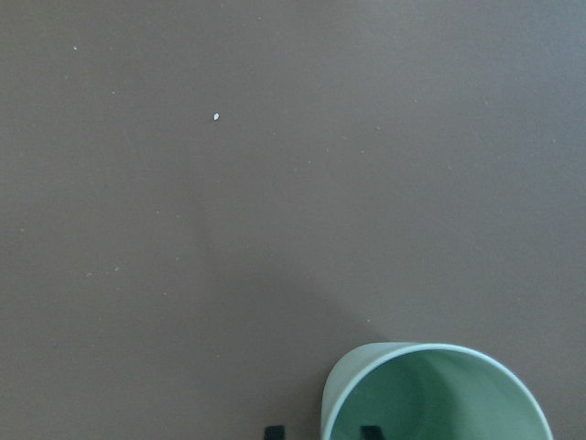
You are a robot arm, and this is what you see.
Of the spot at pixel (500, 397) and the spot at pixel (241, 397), the spot at pixel (241, 397) is lower.
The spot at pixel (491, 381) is 0.061 meters above the tabletop.
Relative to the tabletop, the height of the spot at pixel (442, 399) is 0.015 meters.
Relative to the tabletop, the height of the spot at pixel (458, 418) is 0.026 meters.
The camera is 0.222 meters above the tabletop.
